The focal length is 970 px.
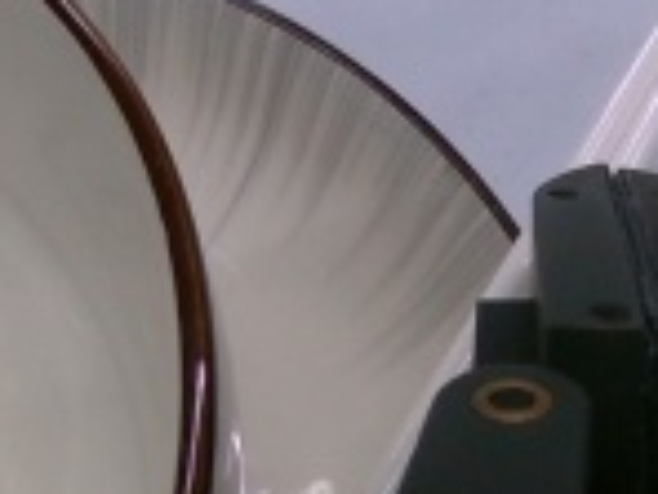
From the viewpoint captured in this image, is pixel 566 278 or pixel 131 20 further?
pixel 131 20

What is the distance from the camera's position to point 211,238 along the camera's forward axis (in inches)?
5.68

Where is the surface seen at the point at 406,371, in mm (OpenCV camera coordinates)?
(11, 16, 128)

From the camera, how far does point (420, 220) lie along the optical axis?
12.5 centimetres

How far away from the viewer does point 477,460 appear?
2.58 inches

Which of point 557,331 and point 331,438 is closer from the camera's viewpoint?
point 557,331

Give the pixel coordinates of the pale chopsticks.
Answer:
(646, 82)

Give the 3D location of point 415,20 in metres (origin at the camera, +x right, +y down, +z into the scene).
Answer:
(0.016, -0.040, 0.170)

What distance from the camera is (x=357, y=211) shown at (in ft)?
0.43

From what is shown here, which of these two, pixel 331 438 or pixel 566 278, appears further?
pixel 331 438

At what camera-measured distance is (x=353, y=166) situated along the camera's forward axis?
13.0cm

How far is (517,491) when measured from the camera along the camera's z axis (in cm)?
6.2

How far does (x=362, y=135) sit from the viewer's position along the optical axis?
0.13 metres

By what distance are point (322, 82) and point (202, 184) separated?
0.03 meters

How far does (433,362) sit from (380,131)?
1.21 inches

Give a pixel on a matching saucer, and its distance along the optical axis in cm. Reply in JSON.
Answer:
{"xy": [317, 282], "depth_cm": 13.6}

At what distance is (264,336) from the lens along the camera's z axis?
13.8 centimetres

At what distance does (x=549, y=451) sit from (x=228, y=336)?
0.08m
